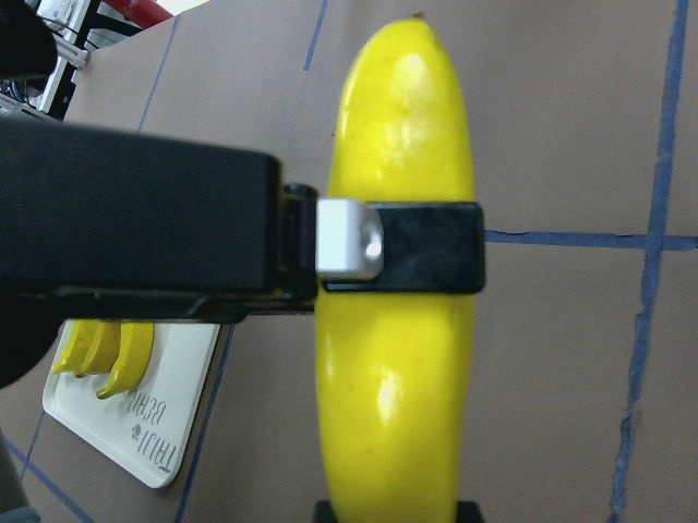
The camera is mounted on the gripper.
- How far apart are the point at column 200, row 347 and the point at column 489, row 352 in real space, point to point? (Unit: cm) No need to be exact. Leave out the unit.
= 35
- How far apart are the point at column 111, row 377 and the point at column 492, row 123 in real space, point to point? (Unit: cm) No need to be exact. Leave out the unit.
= 54
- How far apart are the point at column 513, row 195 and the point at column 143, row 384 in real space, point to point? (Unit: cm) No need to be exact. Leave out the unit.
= 51
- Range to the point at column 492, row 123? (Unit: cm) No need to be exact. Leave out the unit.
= 43
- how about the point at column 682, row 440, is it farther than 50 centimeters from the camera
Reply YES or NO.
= NO
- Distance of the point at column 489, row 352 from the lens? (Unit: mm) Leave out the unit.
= 377
